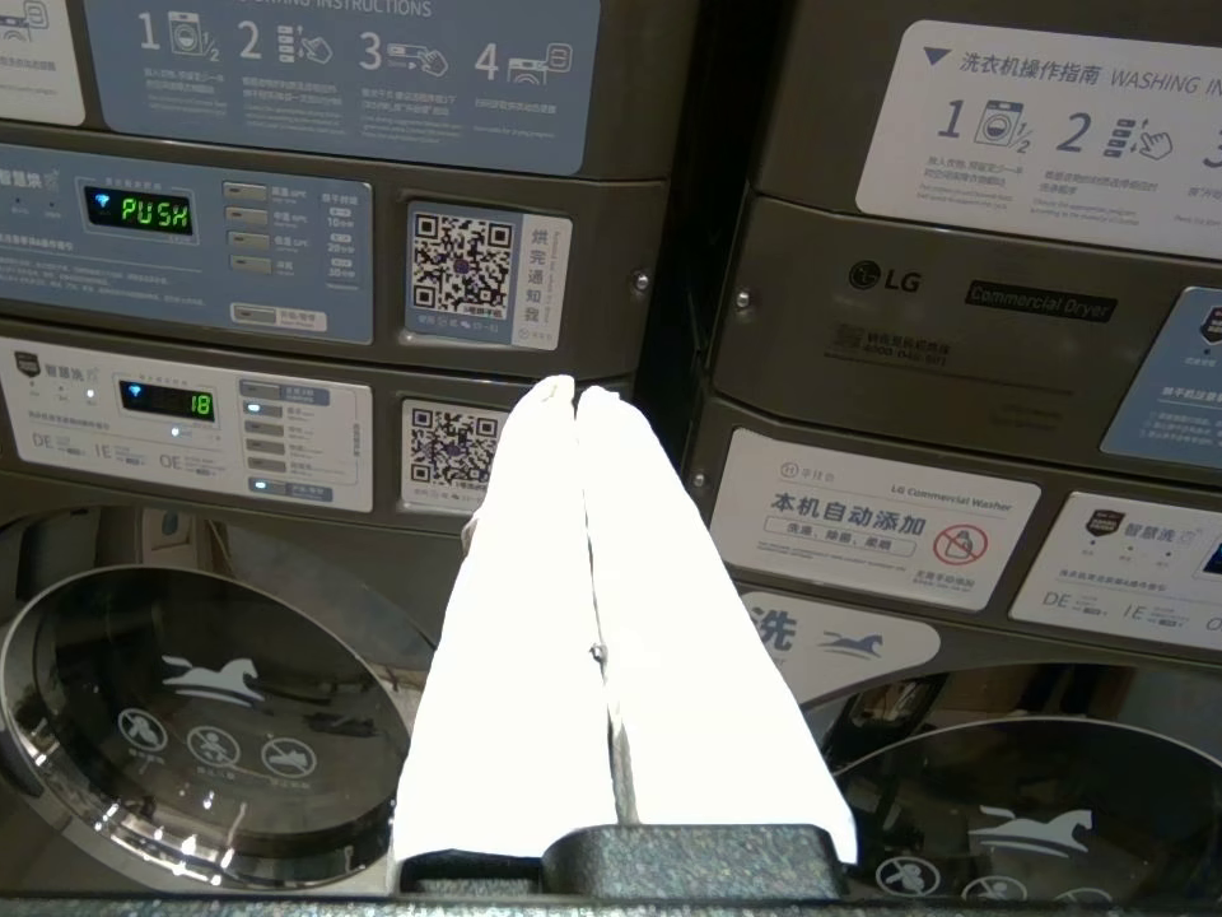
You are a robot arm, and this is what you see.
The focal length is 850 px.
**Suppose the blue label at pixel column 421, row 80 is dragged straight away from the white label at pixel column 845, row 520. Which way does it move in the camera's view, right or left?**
left

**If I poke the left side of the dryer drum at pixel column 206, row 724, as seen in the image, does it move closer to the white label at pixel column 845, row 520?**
yes

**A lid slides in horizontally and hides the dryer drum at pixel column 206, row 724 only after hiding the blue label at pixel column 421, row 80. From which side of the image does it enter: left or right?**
right

